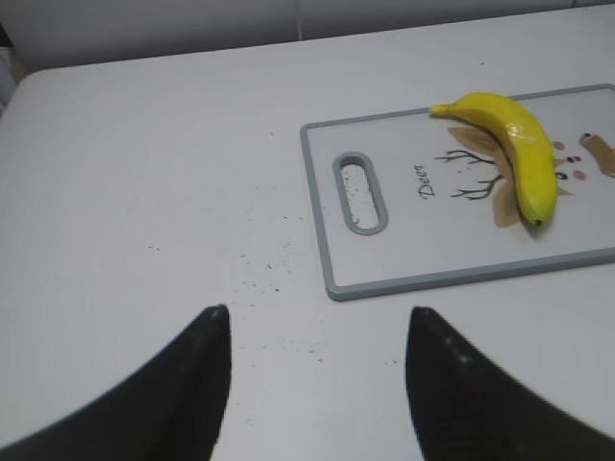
The range from the camera to the spot at x=553, y=19 is 61.3cm.
Looking through the camera, the spot at x=115, y=441 is about 6.4cm away.
The spot at x=396, y=213 lies at roughly 42.0cm from the camera.
Looking through the camera, the spot at x=319, y=233 is about 41.2cm away.
The depth at the spot at x=112, y=214 is 44.6cm.
The straight-line distance between the spot at x=293, y=249 and the spot at x=396, y=213 is 9.7cm.
